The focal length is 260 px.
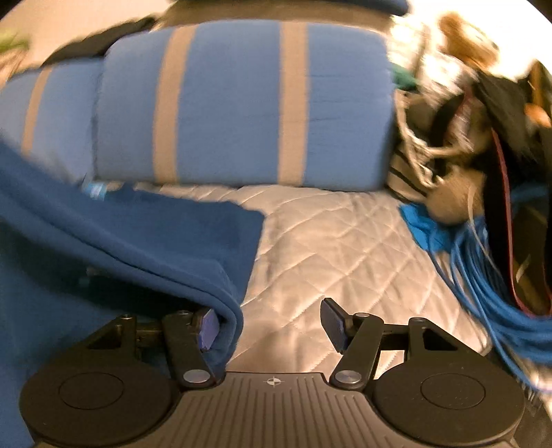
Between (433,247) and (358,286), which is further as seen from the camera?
(433,247)

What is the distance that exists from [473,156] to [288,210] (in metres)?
0.32

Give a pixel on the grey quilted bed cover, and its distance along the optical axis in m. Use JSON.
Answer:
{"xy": [328, 241], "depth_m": 0.300}

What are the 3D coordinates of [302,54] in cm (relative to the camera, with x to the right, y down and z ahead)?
(4.4, -30.6, 34.0)

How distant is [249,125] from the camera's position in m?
0.38

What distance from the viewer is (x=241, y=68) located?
1.132ft

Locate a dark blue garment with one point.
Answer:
(145, 234)

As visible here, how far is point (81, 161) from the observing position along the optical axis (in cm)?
39.2

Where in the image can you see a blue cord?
(483, 258)

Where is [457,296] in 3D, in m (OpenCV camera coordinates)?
(0.204, 0.060, 0.232)

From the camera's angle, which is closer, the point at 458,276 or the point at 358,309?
the point at 358,309

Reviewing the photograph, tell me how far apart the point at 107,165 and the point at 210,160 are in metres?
0.21

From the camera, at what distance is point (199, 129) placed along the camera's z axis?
0.38 m

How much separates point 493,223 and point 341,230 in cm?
20.9

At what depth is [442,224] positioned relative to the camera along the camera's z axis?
327 millimetres

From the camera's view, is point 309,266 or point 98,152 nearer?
point 309,266

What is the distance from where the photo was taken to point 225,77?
1.146 feet

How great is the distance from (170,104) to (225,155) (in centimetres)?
13.4

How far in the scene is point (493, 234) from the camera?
0.24 m

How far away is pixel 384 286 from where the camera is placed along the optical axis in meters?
0.25
